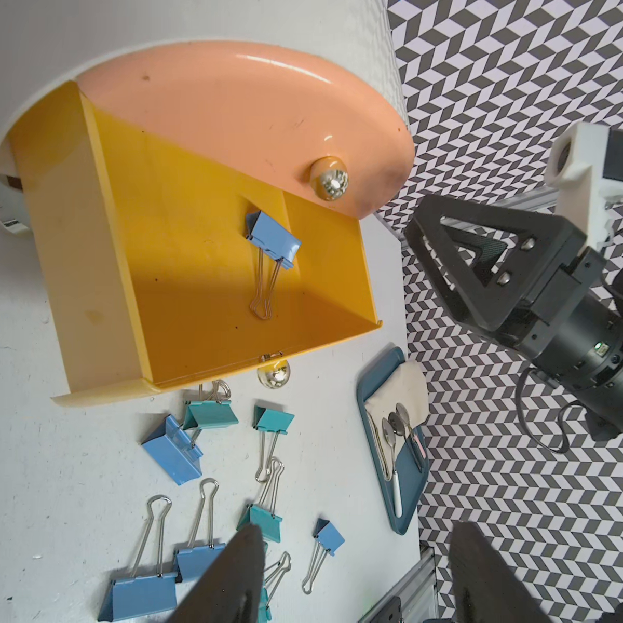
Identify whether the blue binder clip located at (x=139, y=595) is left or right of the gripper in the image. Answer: left
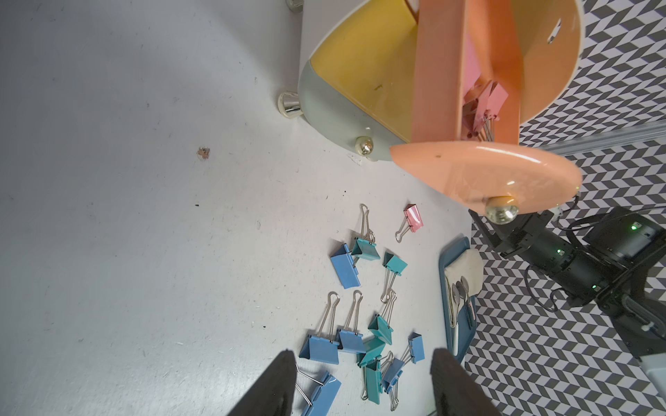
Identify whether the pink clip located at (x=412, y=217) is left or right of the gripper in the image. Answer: right
